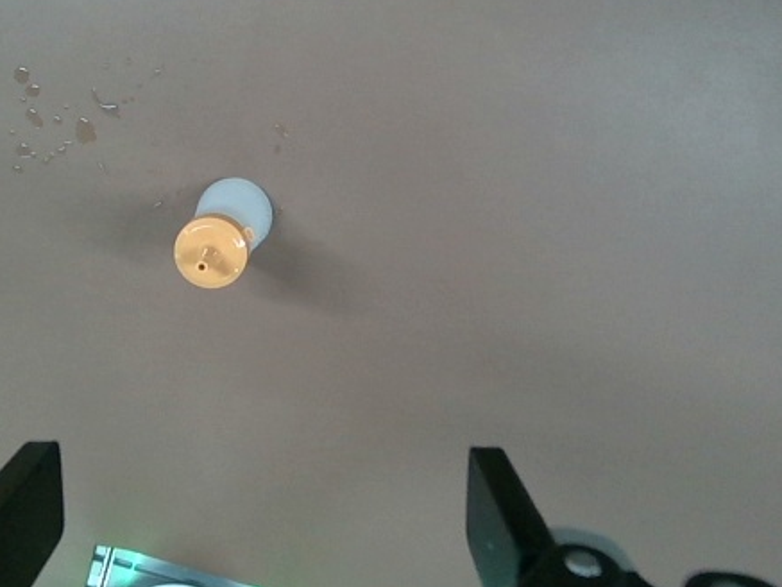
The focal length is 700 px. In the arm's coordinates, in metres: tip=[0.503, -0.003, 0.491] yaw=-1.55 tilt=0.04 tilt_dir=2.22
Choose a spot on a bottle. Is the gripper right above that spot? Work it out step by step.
Bottle: at (219, 238)
Going straight down, the gripper lands at: (316, 199)
Offset right in the picture: about -0.066 m
Offset up in the picture: about -0.008 m
Picture right, in the arm's axes = (cos(yaw), sin(yaw)) = (cos(-1.55), sin(-1.55)) = (0.021, -1.000)
Picture up, in the arm's axes = (-sin(yaw), cos(yaw)) = (1.000, 0.021)
Move = offset right * picture right + offset up * picture up = -0.066 * (0.021, -1.000) + (-0.008) * (1.000, 0.021) = (-0.009, 0.066) m
Goal = tip + move = (0.503, -0.003) + (-0.009, 0.066) = (0.494, 0.063) m
Length of the move = sqrt((-0.009)^2 + 0.066^2) = 0.067 m
Lined up (within 0.02 m)? 0.067 >= 0.02, so no
